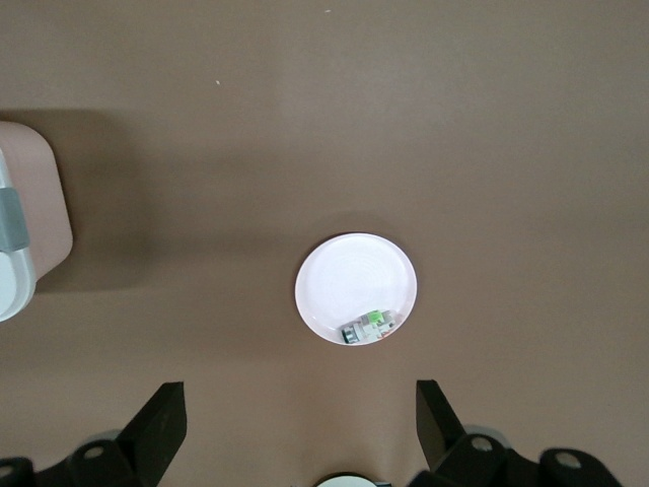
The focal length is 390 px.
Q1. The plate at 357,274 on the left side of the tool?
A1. No.

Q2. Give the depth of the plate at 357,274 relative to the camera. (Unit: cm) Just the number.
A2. 59.8

